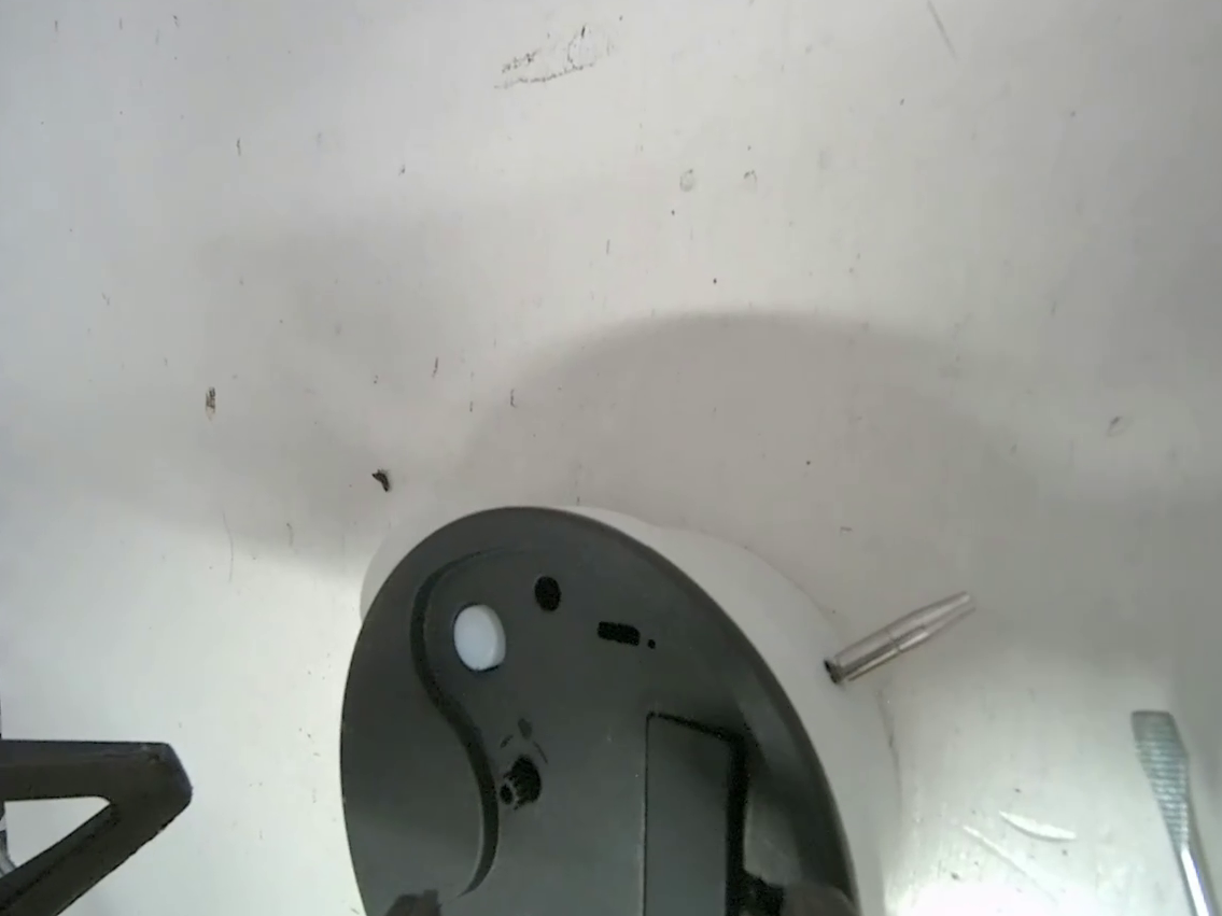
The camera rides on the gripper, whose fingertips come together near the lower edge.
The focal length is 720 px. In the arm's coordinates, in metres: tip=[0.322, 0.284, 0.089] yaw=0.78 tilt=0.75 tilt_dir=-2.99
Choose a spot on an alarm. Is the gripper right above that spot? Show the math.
Alarm: at (599, 780)
Where the gripper would land: (636, 830)
Gap right in the picture ≈ -0.008 m
Gap up in the picture ≈ 0.005 m
Picture right, in the arm's axes = (cos(yaw), sin(yaw)) = (cos(0.78), sin(0.78)) = (0.711, 0.703)
Picture up, in the arm's axes = (-sin(yaw), cos(yaw)) = (-0.703, 0.711)
Move = gap right × picture right + gap up × picture up = -0.008 × (0.711, 0.703) + 0.005 × (-0.703, 0.711) = (-0.009, -0.002) m
New position = tip + move = (0.322, 0.284) + (-0.009, -0.002) = (0.313, 0.282) m
Length of the move = √((-0.009)² + (-0.002)²) = 0.009 m
Lined up (within 0.02 m)? 0.009 < 0.02, so yes
